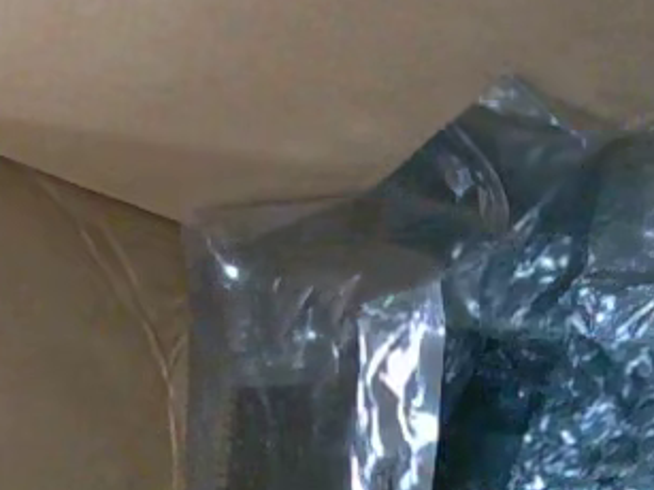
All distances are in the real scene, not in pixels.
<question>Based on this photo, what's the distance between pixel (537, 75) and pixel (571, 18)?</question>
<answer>around 0.9in</answer>
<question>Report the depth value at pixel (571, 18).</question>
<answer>around 6.6in</answer>
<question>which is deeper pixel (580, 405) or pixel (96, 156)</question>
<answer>pixel (96, 156)</answer>
